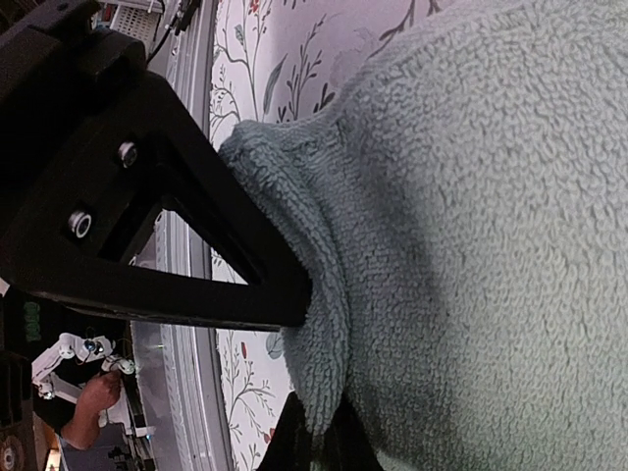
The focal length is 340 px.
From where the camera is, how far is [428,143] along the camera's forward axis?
60 mm

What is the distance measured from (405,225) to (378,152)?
0.056 ft

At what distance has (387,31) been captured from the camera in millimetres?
86

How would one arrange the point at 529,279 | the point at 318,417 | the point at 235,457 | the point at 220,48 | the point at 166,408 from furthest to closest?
the point at 166,408
the point at 220,48
the point at 235,457
the point at 318,417
the point at 529,279

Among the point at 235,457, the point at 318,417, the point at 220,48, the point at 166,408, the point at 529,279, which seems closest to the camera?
the point at 529,279

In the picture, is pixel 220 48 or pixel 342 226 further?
pixel 220 48

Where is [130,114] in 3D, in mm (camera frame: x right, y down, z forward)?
(-47, -30, 73)

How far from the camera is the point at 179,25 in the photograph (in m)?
0.320

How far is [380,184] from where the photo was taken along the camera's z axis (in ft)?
0.241

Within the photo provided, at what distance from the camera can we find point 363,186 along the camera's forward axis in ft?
0.258

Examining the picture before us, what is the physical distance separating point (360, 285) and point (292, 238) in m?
0.023

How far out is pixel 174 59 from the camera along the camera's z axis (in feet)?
1.100

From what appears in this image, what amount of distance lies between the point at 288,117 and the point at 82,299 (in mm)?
99

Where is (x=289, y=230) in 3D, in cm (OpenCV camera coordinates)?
(-0.7, -0.1, 9.0)

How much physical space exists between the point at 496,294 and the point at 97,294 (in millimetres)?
81

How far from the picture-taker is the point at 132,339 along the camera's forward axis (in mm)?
605

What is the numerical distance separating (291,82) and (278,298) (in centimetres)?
8.8

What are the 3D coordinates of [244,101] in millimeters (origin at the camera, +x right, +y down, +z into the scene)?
(-37, -68, 162)

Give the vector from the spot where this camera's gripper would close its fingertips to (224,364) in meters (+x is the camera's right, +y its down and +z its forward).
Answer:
(-0.054, 0.023, 0.085)

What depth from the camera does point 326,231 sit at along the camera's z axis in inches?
3.43

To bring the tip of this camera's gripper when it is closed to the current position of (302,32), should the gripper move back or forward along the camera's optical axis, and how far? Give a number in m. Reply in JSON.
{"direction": "forward", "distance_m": 0.029}

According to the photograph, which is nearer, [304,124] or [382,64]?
[382,64]

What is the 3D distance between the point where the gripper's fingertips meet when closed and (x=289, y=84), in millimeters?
119

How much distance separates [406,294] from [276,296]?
3.4 cm

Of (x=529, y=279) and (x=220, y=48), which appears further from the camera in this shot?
(x=220, y=48)

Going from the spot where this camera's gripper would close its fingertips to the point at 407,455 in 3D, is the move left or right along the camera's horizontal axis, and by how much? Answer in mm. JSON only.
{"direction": "right", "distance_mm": 22}

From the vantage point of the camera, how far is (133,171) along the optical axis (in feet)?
0.258
